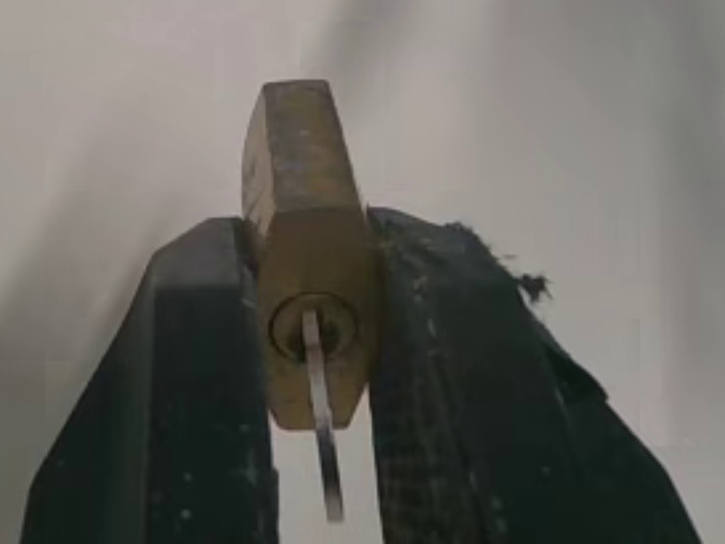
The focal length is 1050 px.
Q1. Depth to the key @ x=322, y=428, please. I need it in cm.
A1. 9.4

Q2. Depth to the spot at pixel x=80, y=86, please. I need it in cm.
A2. 16.6

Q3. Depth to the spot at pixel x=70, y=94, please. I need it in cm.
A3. 16.4

